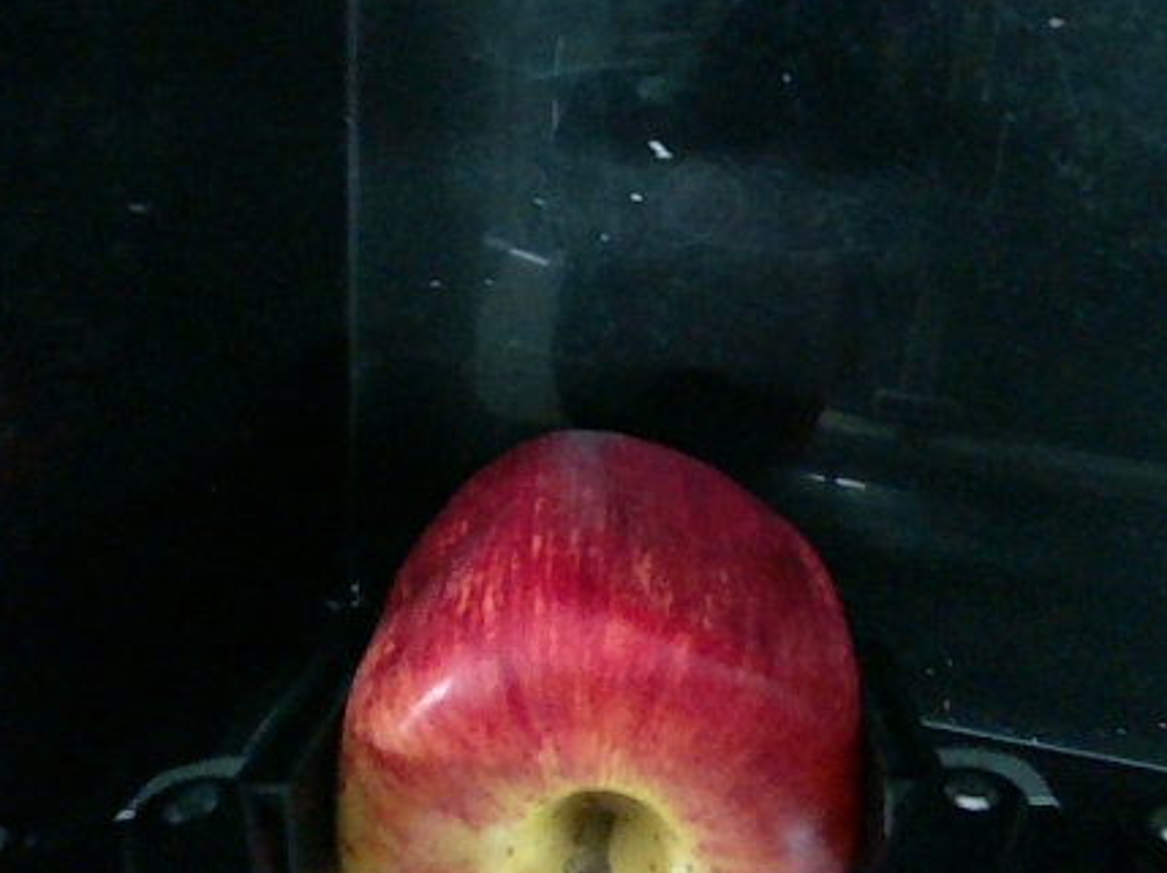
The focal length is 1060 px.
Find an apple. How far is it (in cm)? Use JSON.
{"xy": [599, 697], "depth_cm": 11.7}
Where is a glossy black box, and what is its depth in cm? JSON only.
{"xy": [1105, 167], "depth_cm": 17.1}
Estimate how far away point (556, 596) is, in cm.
12.3
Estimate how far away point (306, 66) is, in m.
0.167
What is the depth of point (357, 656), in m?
0.150
